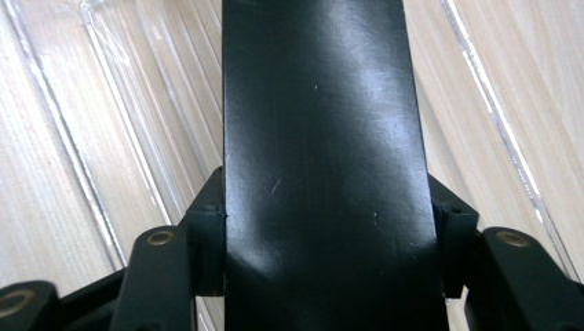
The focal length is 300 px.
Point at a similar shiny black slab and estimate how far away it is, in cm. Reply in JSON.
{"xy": [334, 268], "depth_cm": 7.1}
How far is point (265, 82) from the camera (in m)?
0.079
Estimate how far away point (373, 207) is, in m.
0.074
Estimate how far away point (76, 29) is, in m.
0.170
